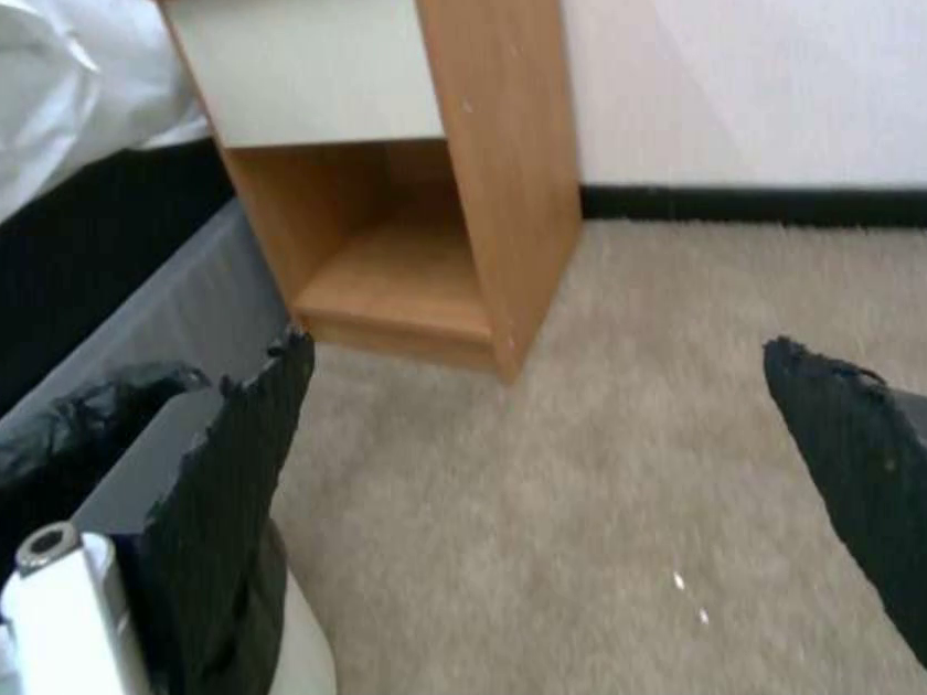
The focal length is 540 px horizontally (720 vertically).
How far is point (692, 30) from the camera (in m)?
0.72
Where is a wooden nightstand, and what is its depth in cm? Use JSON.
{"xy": [384, 93], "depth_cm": 57.8}
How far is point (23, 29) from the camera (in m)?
0.52
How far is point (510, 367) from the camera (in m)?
0.73
